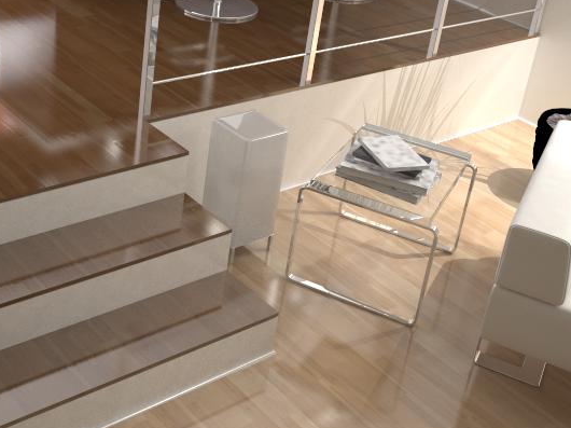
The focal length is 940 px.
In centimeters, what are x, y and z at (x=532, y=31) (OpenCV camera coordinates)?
(119, -88, 458)

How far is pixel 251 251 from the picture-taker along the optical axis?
11.1 feet

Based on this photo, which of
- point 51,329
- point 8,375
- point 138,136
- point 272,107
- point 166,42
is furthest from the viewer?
point 166,42

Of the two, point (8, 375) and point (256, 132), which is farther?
point (256, 132)

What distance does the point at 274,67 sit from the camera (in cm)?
372

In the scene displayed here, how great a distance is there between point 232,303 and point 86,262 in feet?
1.52

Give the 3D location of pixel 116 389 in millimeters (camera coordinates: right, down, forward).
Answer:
(-444, 457, 2510)

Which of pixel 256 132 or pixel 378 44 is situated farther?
pixel 378 44

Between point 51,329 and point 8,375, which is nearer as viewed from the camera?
point 8,375

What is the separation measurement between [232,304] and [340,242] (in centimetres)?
80

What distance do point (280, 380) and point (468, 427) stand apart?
0.54m

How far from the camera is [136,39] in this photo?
12.4 ft

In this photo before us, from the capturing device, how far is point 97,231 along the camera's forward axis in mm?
2794

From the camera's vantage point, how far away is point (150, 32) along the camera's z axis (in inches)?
118

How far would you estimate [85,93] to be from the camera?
10.7 feet

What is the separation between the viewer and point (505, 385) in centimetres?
297

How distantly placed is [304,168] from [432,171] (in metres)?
0.84

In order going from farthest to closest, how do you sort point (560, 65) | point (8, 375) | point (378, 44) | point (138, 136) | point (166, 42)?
point (560, 65) → point (378, 44) → point (166, 42) → point (138, 136) → point (8, 375)

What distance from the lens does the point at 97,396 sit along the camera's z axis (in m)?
2.47

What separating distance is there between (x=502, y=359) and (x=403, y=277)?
47 cm

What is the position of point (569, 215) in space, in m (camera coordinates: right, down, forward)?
(0.79, 0.00, 2.72)

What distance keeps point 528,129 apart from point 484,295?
5.19 ft

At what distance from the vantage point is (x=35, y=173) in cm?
273
